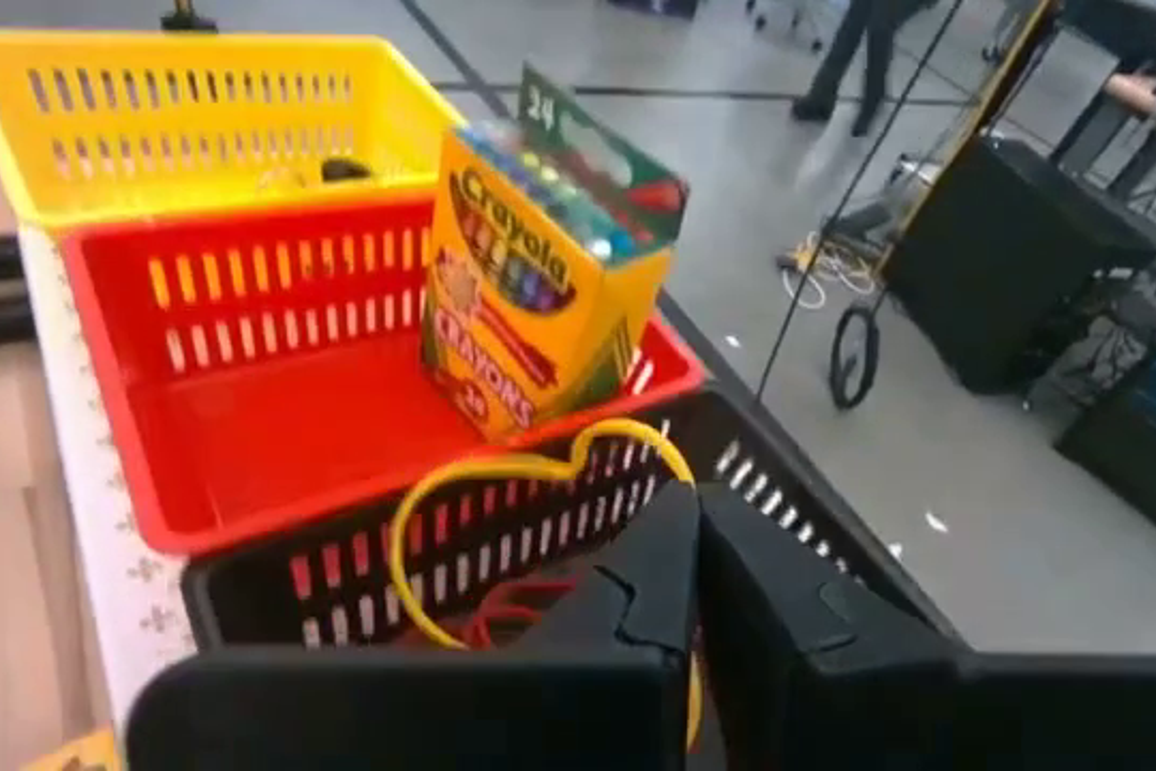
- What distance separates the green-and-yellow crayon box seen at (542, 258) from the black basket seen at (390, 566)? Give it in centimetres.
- around 8.9 centimetres
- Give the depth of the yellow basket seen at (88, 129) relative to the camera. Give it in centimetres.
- around 26.3 centimetres
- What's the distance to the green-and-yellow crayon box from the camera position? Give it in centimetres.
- around 18.9 centimetres
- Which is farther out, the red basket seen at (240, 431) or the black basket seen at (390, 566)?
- the red basket
